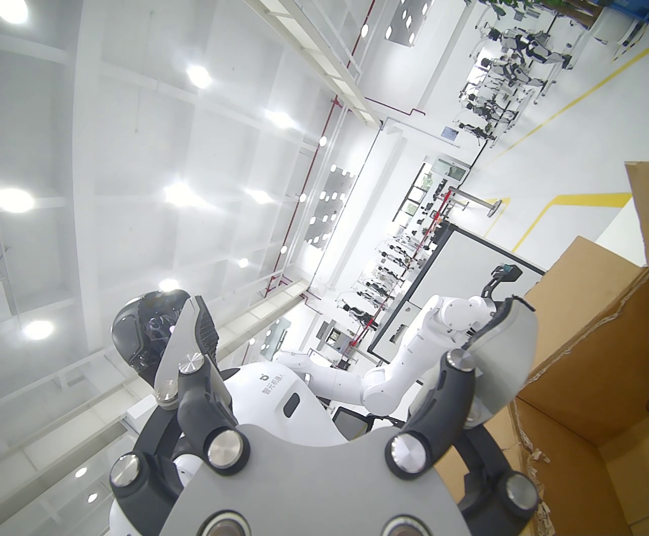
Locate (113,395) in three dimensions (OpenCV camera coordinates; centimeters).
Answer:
(-293.1, 188.9, 296.2)

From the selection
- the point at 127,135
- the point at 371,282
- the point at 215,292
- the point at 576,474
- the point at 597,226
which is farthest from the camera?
the point at 371,282

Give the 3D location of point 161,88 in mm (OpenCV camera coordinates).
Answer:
(-1789, -1676, 2412)

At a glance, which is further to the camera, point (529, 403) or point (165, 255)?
point (165, 255)

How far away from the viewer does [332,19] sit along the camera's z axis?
3.584 m

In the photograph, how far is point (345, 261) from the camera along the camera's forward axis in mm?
6333

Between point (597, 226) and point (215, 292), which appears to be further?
point (215, 292)

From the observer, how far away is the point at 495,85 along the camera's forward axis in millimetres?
4219

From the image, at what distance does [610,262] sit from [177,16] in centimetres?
357.8

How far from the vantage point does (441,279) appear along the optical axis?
3.298 ft

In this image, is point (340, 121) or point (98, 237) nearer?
point (98, 237)

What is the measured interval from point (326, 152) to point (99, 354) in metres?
5.079

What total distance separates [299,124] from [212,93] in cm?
172.5

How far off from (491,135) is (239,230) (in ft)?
15.910

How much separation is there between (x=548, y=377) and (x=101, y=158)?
3370 millimetres

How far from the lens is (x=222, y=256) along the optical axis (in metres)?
4.109

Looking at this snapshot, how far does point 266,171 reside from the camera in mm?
4151

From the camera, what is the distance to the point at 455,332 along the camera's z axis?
573 millimetres

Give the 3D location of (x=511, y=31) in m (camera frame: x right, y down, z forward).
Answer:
(2.702, -3.395, 3.663)

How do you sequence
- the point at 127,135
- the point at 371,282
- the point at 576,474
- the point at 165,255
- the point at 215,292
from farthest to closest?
1. the point at 371,282
2. the point at 215,292
3. the point at 165,255
4. the point at 127,135
5. the point at 576,474

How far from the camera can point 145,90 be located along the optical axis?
2.311 metres

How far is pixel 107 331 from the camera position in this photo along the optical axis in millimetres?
2958

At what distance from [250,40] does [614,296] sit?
13.159 feet
